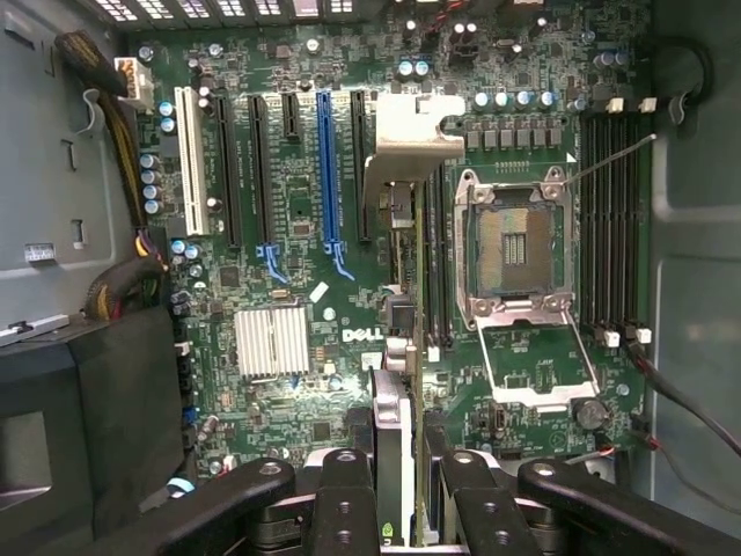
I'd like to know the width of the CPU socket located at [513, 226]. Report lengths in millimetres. Roughly 76 mm.
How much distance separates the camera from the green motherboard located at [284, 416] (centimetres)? Roughly 30.1 cm.
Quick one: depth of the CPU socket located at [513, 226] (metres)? Roughly 0.291 m.
